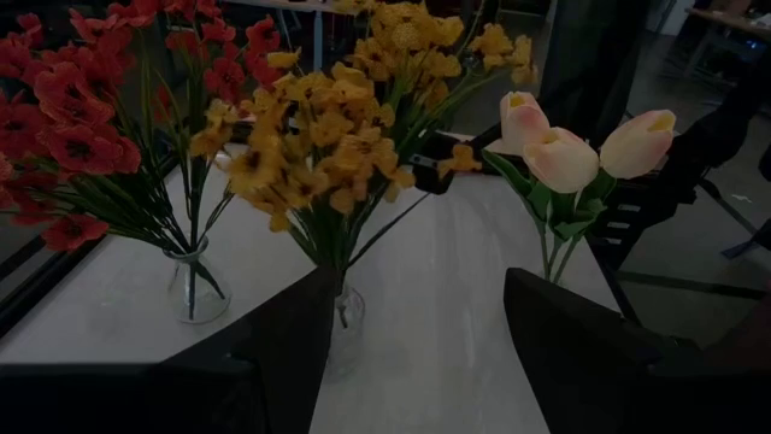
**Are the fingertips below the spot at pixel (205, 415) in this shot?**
no

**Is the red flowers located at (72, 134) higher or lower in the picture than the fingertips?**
higher

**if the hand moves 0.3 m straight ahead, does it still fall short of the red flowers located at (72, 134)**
no

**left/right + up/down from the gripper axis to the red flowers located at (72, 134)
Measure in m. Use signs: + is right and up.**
(-0.186, 0.027)

